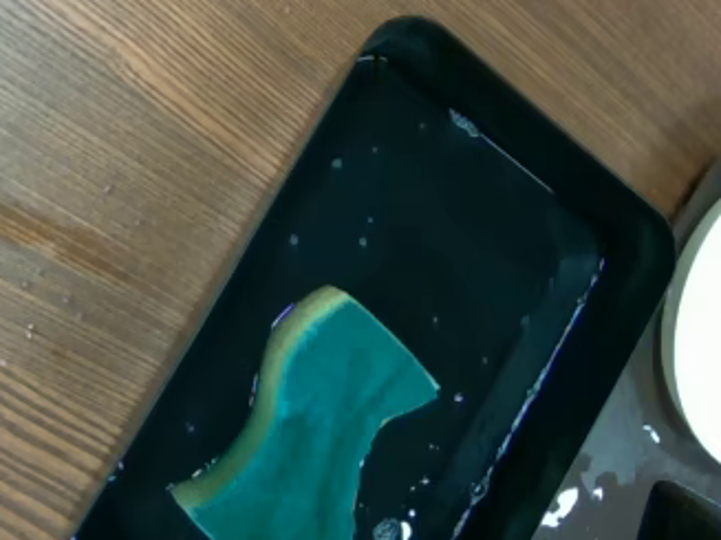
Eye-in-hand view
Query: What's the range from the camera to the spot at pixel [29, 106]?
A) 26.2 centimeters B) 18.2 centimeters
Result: A
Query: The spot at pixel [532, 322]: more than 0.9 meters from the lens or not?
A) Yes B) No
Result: B
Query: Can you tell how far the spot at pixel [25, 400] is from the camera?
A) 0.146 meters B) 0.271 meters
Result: B
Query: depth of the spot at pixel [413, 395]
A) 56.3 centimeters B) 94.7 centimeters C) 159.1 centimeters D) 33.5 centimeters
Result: D
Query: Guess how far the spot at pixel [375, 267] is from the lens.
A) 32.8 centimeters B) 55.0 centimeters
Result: A
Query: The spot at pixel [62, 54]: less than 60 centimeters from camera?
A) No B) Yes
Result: B
